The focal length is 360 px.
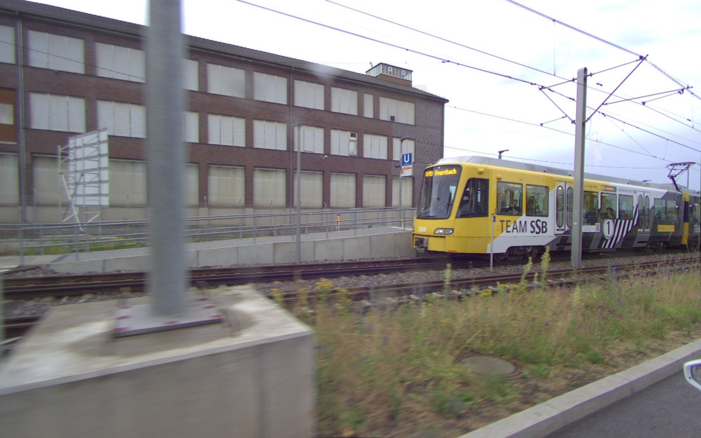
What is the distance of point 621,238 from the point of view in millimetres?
17798

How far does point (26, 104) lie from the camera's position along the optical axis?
1041 inches

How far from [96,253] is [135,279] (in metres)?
3.20

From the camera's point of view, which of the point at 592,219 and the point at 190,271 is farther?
the point at 592,219

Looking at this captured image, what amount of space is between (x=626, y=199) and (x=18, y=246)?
25.4 metres

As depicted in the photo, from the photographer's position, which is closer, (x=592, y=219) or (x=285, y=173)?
(x=592, y=219)

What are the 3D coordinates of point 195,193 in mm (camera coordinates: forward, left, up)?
(32445, 14198, 2409)

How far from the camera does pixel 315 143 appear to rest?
123ft

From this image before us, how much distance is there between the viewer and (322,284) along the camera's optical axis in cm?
870

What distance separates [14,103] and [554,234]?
118 ft

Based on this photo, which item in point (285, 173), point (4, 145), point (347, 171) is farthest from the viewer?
point (347, 171)

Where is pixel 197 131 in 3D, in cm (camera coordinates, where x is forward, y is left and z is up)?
(3198, 1385, 773)

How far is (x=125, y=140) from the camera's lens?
2940cm

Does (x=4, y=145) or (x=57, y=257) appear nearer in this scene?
(x=57, y=257)

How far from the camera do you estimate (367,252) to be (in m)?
14.3

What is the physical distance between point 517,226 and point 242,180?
2708 centimetres

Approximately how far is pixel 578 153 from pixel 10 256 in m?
19.1

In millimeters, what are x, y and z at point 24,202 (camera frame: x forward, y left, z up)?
(26681, 24413, 1380)

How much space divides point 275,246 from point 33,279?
622 centimetres

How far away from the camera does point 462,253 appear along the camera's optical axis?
15063 millimetres

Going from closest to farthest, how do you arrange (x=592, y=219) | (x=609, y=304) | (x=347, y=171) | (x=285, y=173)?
(x=609, y=304), (x=592, y=219), (x=285, y=173), (x=347, y=171)

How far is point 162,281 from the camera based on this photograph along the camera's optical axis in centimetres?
815

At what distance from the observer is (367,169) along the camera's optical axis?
40.7 metres
